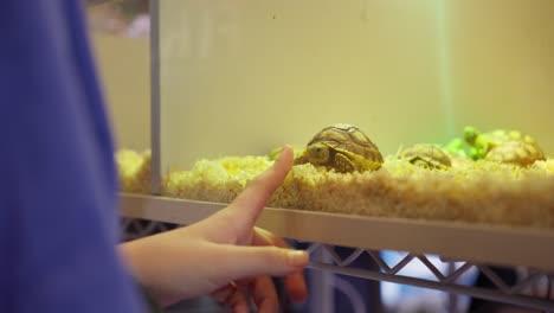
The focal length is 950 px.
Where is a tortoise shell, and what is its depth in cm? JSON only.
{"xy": [342, 149], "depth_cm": 78.6}
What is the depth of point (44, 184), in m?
0.431
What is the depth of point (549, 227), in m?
0.576
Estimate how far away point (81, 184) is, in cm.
43.7
